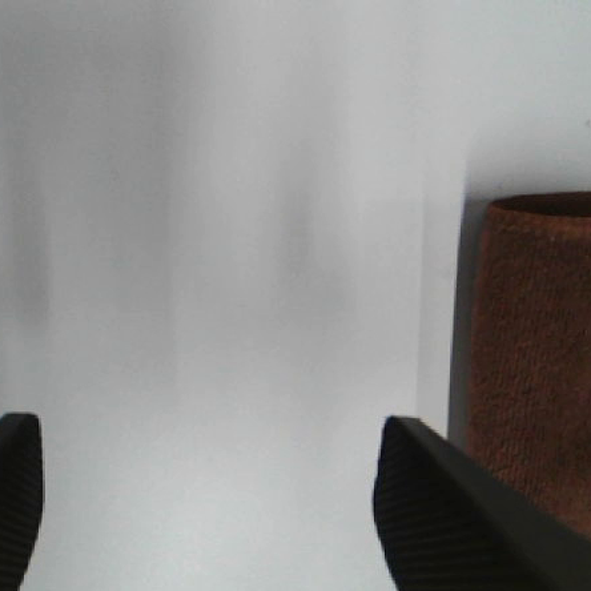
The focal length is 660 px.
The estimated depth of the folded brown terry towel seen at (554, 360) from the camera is 19.9 cm.
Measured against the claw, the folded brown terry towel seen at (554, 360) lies right.
